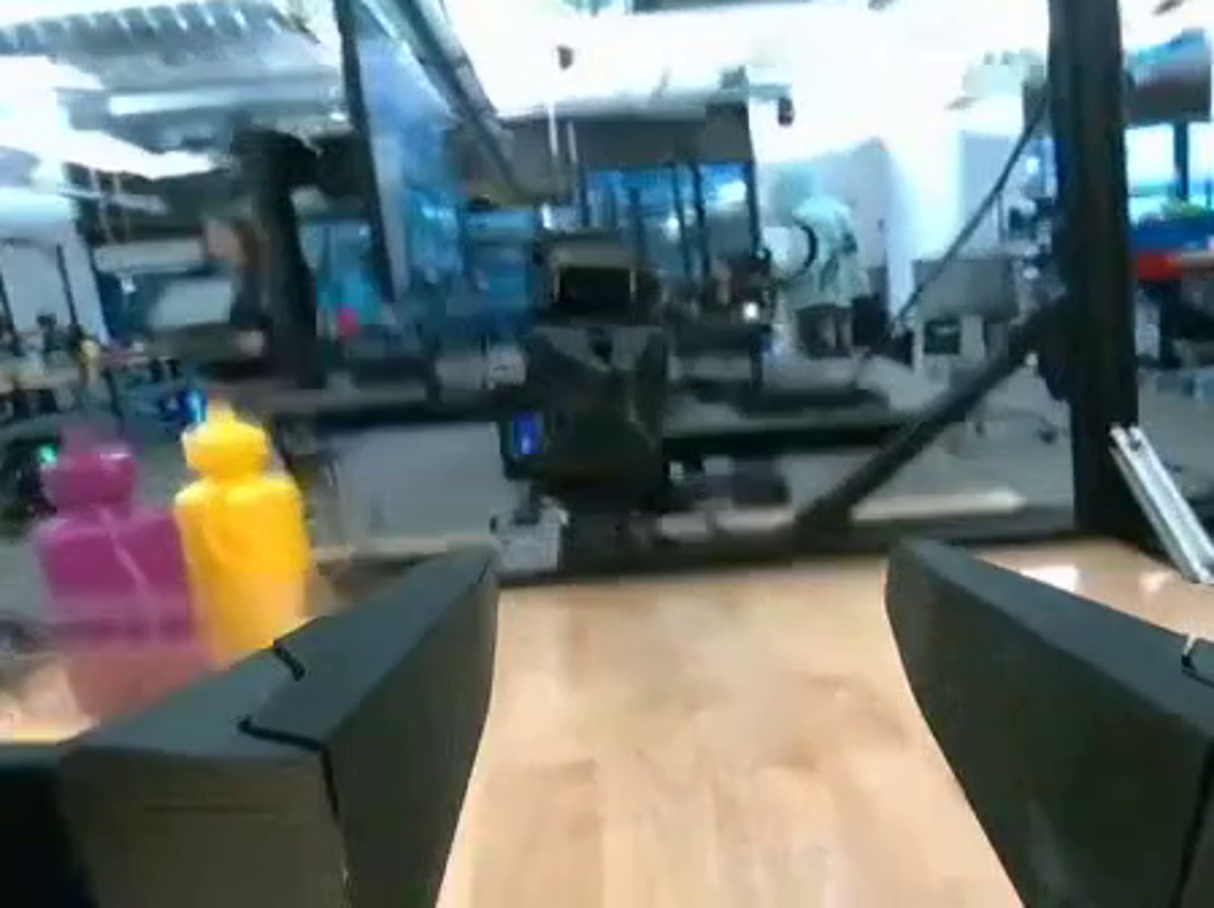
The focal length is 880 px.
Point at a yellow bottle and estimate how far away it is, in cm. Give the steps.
Position in the image: (236, 506)
Edge pixels: (183, 542), (304, 516)
Size in the image = √((304 − 183)² + (542 − 516)²) = 124 px
Real size ≈ 8.2 cm
Depth = focal length × real size ÷ size in the image = 880 × 8.2 ÷ 124 = 58.2 cm
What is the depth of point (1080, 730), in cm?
7.1
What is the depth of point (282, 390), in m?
1.19
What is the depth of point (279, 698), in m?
0.06
